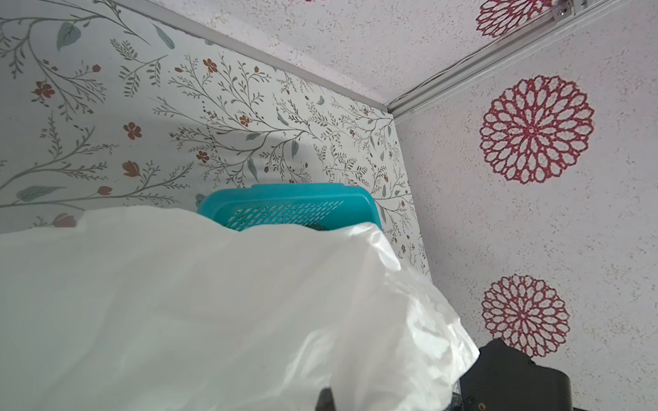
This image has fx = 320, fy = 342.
Which of the surface at (459,228) and the surface at (385,205) is at the front, depth-wise?
The surface at (385,205) is closest.

From where the camera stands, is the surface at (23,6) or the surface at (517,386) closer?
Looks like the surface at (517,386).

How far off is the surface at (266,36) from whoever took this picture? Give it in millimeters.
I'd estimate 524 millimetres.

So how far away from us is the surface at (314,123) in this picture? Give it in millimeters.
Maybe 556 millimetres.

Can you tell how far the surface at (20,86) is from the camera? Give it in millimeters.
Looks like 288 millimetres.

Distance of the surface at (314,123) relative to the surface at (266,36)? Give it in millimeters.
Roughly 142 millimetres.

So how far is the surface at (23,6) from the surface at (459,228)? Give it in millimeters.
Somewhere around 785 millimetres.

